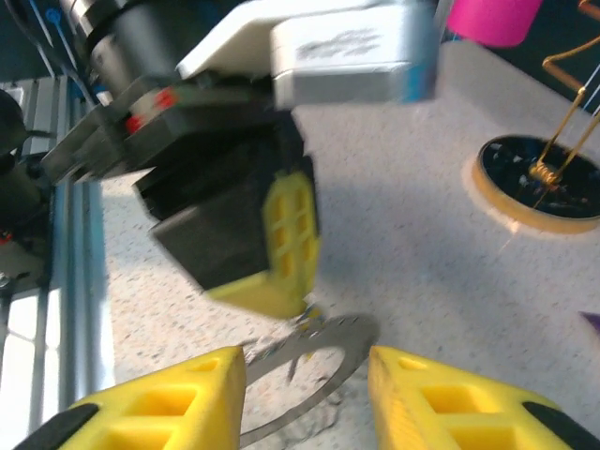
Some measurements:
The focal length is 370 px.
Query: Straight-line distance, point <515, 322> to point <389, 239>, in millimeters?
Result: Approximately 136mm
Query: What depth does the camera see point <30, 354> at, in millimeters?
Result: Approximately 291mm
Query: camera to point <192, 150> distance pls
I need it in millimeters.
Result: Approximately 122mm
Query: depth of point <417, 401>
I need it in millimeters.
Result: Approximately 64mm
Query: What's the camera depth reading for point <389, 239>, in millimeters?
Result: Approximately 384mm
Query: In this image, which is closer: point <198, 183> or point <68, 324>?
Result: Point <198, 183>
